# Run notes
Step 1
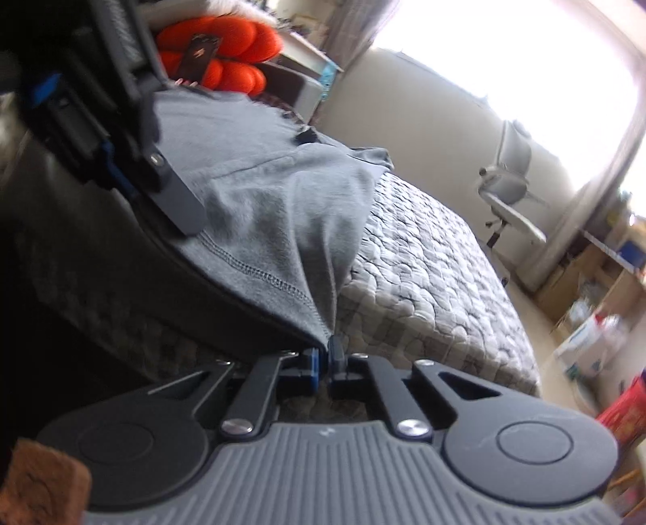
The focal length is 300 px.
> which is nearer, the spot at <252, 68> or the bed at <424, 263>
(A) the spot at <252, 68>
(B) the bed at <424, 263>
B
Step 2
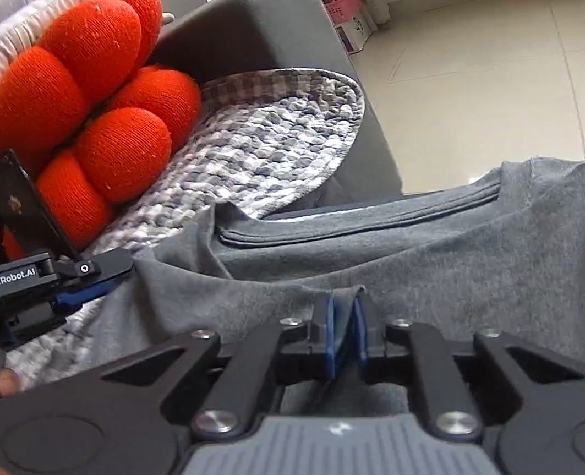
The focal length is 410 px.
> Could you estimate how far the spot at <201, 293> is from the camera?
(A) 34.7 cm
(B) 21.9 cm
B
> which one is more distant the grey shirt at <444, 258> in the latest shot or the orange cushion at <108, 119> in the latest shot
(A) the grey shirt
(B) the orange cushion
B
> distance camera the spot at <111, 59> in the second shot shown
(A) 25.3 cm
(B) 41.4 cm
B
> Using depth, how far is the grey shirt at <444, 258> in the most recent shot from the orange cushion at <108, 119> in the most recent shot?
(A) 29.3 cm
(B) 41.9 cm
B
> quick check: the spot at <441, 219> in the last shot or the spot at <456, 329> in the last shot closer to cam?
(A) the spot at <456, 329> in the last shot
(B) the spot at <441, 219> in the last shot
A
